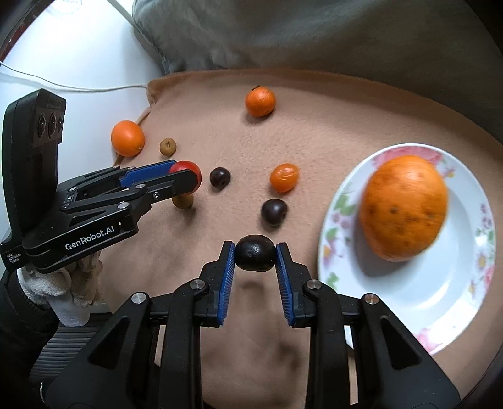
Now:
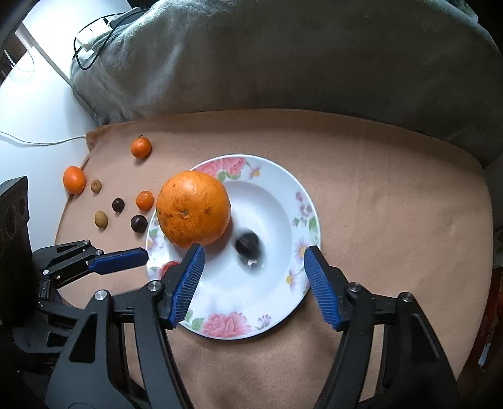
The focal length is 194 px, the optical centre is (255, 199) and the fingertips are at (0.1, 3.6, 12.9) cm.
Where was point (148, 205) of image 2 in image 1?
[292, 186]
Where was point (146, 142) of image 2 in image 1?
[272, 95]
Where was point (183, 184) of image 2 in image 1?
[432, 177]
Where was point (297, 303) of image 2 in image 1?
[476, 310]
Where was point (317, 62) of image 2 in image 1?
out of view
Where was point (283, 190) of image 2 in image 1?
[470, 199]
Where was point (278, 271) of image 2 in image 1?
[459, 281]
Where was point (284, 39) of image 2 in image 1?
out of view
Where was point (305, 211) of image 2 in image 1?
[486, 223]
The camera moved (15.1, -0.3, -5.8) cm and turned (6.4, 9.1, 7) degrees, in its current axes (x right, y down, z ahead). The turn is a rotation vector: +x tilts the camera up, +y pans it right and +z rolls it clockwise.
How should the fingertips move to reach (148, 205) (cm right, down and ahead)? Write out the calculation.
Match in image 1: (292, 186)
Lens distortion: too large to triangulate
Estimated depth ≈ 23.7 cm
Right of the camera ≈ -14.6 cm
Down from the camera ≈ 0.8 cm
Offset = (right, down, depth) - fingertips = (-14.6, 0.8, 23.7) - (0.1, 3.6, 12.9) = (-14.7, -2.8, 10.8) cm
Is that point where the fingertips would close? no
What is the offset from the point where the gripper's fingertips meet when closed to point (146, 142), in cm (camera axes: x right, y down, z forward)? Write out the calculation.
Match in image 1: (272, 95)
Lens distortion: too large to triangulate
Estimated depth ≈ 27.3 cm
Right of the camera ≈ -17.7 cm
Down from the camera ≈ -9.4 cm
Offset = (right, down, depth) - fingertips = (-17.7, -9.4, 27.3) - (0.1, 3.6, 12.9) = (-17.8, -13.0, 14.4) cm
Is that point where the fingertips would close? no
